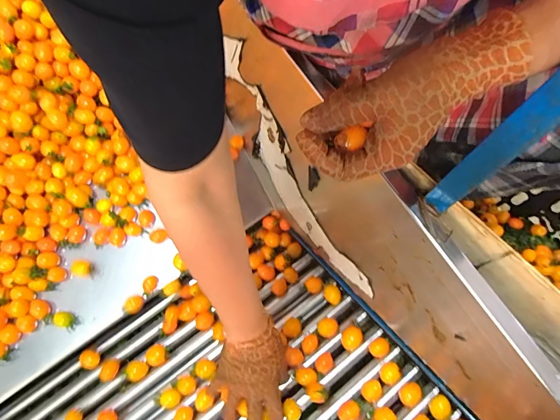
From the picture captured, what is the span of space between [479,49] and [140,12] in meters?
0.190

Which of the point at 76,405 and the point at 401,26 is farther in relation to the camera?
the point at 76,405

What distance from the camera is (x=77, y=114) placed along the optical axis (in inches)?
20.38

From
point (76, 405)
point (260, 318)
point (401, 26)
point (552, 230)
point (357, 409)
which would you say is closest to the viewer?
point (401, 26)

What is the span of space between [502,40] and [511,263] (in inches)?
9.71

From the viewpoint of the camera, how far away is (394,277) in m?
0.416

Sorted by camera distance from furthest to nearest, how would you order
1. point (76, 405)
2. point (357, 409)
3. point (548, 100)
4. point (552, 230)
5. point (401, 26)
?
1. point (552, 230)
2. point (76, 405)
3. point (357, 409)
4. point (401, 26)
5. point (548, 100)

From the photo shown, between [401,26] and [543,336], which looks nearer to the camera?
[401,26]

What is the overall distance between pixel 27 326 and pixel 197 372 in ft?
0.832

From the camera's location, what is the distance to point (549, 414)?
0.324m

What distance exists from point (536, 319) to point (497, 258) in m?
0.086

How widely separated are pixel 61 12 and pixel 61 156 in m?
0.412

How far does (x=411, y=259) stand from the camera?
0.389m

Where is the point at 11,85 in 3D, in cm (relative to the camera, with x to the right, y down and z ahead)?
(-39.2, -18.2, 47.9)

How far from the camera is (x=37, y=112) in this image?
51.1 centimetres

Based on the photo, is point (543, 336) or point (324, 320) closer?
point (543, 336)

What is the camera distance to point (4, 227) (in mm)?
473

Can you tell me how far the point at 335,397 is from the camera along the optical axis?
45.8cm

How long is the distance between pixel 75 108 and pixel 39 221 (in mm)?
181

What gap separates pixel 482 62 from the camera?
20.9 cm

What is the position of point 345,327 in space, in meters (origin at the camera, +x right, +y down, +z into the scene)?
(0.094, 0.173, 0.504)

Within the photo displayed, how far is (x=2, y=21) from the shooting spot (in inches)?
18.40

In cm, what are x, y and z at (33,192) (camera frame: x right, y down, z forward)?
(-37.5, -2.6, 50.0)
